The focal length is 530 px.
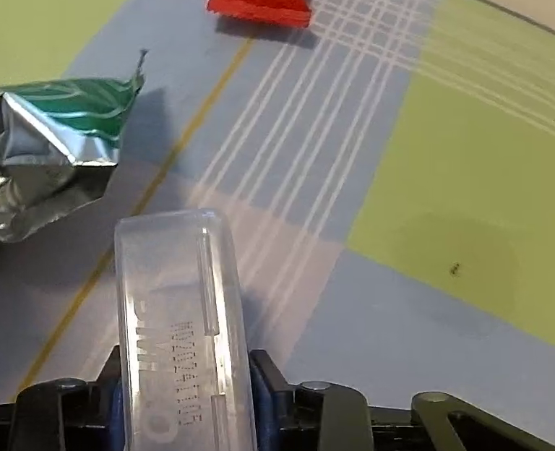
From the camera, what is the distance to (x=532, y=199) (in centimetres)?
21.1

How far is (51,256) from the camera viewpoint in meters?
0.188

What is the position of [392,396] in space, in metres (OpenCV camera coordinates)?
(0.040, 0.057, 0.174)

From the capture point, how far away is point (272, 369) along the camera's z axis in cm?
11.9

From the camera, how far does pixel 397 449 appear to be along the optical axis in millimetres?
88

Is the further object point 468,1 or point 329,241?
point 468,1

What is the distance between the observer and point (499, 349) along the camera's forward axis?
18.3 cm

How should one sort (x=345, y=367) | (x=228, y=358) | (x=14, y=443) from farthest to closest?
1. (x=345, y=367)
2. (x=228, y=358)
3. (x=14, y=443)

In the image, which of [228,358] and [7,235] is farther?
[7,235]

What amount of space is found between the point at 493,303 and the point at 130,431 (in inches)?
5.53

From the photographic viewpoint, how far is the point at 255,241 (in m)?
0.196

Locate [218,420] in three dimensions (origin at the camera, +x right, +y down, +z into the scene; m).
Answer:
(-0.012, 0.041, 0.110)

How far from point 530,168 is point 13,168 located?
0.659 ft

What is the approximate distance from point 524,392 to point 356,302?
0.072 m

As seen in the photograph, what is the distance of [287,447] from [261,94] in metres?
0.162

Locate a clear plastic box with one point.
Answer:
(183,345)

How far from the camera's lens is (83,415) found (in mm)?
90

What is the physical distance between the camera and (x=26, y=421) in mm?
76
